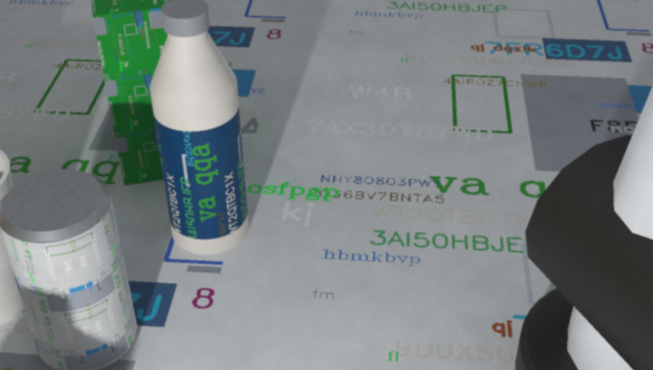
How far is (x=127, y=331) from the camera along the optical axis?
58.7cm

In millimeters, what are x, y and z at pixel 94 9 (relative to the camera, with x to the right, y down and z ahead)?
(-167, -126, 650)

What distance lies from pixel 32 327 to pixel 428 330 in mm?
258

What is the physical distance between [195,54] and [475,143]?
0.969 ft

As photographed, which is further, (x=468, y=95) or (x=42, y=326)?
(x=468, y=95)

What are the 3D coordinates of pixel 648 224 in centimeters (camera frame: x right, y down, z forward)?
(16.4, 2.0, 45.9)

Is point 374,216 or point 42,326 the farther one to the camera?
point 374,216

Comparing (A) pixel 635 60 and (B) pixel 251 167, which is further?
(A) pixel 635 60

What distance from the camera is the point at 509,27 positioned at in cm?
94.2

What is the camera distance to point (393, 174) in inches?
29.45

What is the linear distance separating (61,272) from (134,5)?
0.22 m

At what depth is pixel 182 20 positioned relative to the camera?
0.57 meters

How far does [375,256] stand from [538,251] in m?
0.17

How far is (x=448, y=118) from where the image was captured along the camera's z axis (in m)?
0.81

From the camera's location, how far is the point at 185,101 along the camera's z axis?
1.937 feet

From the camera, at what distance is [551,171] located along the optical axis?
749mm

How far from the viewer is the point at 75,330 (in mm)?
555
